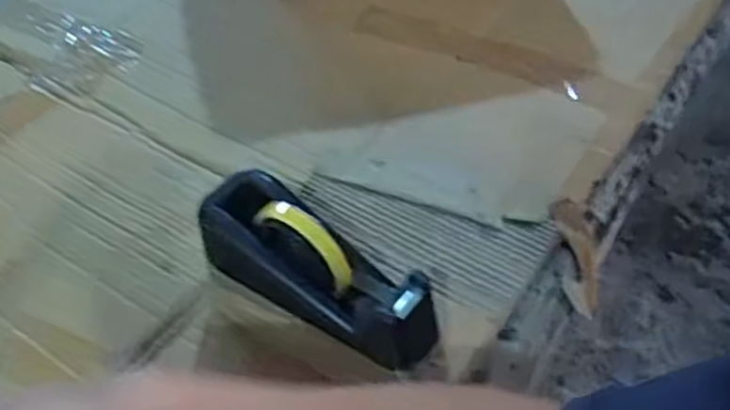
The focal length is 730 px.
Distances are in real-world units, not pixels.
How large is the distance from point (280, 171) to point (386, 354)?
0.849ft

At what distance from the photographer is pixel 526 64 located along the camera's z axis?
2.590 ft

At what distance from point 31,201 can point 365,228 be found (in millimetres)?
327

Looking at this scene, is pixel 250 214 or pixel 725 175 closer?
pixel 250 214

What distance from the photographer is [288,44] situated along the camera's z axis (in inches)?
32.63

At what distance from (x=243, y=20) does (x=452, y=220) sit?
14.54 inches

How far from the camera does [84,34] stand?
85.7 centimetres

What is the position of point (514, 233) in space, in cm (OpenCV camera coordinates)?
(13.1, 2.5, 64.4)

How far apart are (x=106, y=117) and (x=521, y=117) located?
16.88 inches

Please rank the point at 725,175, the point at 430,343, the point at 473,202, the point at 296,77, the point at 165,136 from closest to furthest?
the point at 430,343
the point at 473,202
the point at 165,136
the point at 296,77
the point at 725,175

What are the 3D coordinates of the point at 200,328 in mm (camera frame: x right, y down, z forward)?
(-133, 100, 596)

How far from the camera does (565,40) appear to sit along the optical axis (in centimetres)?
87.1

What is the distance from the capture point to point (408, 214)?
0.662 meters

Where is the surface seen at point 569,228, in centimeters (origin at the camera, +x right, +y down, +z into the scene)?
(18.1, 2.1, 65.0)

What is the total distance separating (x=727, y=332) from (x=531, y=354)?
43.94 inches

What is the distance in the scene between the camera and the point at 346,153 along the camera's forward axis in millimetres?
715

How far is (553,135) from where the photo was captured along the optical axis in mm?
713

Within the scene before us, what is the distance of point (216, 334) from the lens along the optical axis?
1.896 feet

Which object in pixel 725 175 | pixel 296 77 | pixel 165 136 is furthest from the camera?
pixel 725 175

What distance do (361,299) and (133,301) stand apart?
0.728 ft

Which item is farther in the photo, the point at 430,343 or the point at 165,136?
the point at 165,136

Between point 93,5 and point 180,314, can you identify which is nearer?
point 180,314

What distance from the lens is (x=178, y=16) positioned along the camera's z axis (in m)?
0.880
